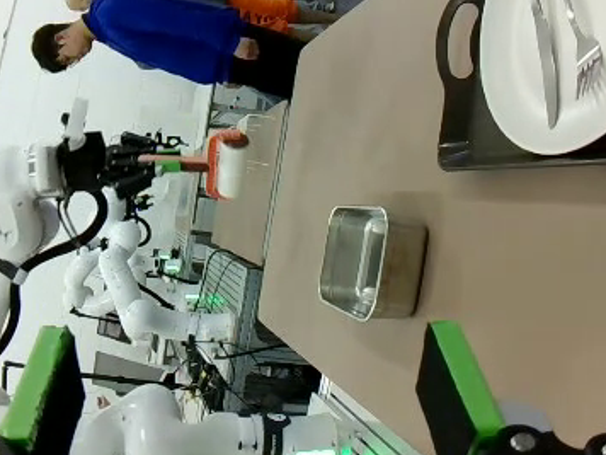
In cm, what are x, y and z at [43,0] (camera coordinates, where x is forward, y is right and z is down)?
(430.8, -202.1, -175.0)

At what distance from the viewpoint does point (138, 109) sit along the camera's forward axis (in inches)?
182.85

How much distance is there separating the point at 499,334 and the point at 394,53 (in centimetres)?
45.3

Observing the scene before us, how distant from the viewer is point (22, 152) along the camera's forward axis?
0.879 m

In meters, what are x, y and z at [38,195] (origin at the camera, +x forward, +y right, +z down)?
(0.887, -0.404, -0.045)

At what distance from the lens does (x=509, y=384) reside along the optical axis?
1.629ft

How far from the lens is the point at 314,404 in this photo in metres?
1.266

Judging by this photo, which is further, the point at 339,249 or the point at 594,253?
the point at 339,249

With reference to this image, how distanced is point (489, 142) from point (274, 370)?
1.881 meters

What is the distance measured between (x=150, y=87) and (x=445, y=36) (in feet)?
14.164

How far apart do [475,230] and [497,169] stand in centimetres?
6.3

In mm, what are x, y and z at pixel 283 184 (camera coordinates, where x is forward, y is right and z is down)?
(1276, -40, -88)

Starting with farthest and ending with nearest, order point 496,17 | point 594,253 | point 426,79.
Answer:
point 426,79
point 496,17
point 594,253

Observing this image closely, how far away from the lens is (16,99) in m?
4.329

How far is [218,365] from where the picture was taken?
2.250m

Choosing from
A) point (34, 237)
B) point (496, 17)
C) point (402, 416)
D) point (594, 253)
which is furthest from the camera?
point (34, 237)

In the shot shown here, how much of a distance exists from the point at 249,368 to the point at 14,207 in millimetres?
1478

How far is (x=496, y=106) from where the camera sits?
0.541 metres

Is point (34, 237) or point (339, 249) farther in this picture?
point (34, 237)

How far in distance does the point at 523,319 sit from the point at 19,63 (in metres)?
4.674

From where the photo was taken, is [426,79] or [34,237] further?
[34,237]

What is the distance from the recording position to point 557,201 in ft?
1.559

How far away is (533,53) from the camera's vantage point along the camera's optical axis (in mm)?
510
